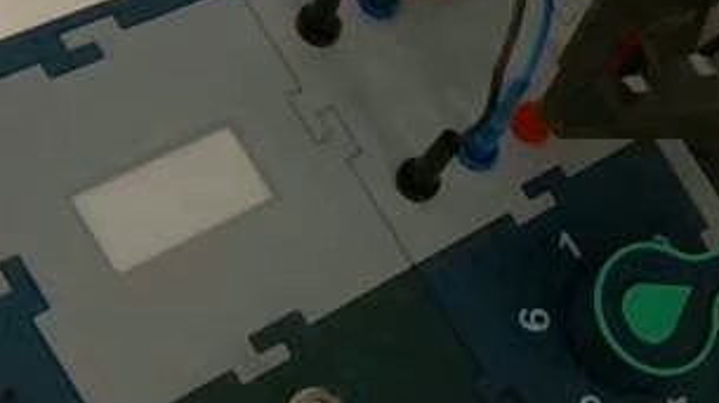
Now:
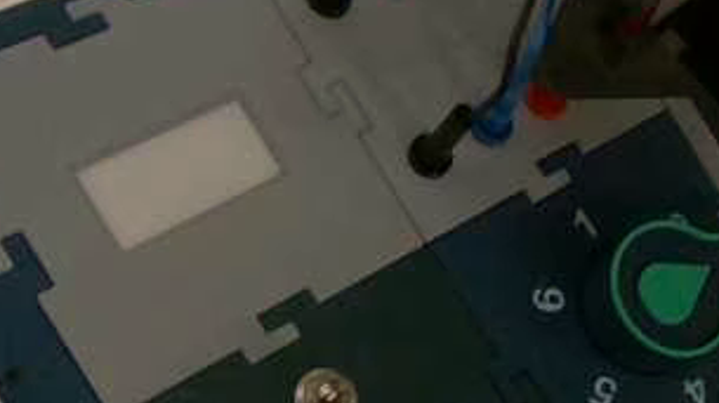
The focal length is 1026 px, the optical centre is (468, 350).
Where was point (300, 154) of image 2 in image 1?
[291, 179]
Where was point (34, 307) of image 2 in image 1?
[30, 329]
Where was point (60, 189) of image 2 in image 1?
[56, 214]
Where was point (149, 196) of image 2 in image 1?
[143, 221]
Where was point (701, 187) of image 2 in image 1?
[683, 209]
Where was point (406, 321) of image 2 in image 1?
[395, 342]
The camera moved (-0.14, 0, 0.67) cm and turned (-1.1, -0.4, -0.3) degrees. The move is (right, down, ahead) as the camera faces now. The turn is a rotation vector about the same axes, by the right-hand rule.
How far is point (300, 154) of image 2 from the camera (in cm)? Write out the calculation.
Same point in image 1: (291, 179)
Lens distortion: small
With the camera's turn undone = (291, 179) rotated by (1.1, 0.4, 0.3) degrees = (299, 158)
Parallax in y = 158 − 154 = 4 px, too small to triangulate
Estimated depth ≈ 29.1 cm
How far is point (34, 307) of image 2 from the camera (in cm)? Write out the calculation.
Same point in image 1: (30, 329)
Lens distortion: small
With the camera's turn undone = (30, 329) rotated by (1.1, 0.4, 0.3) degrees = (38, 307)
Parallax in x = 38 − 34 = 4 px, too small to triangulate
Estimated depth ≈ 25.8 cm
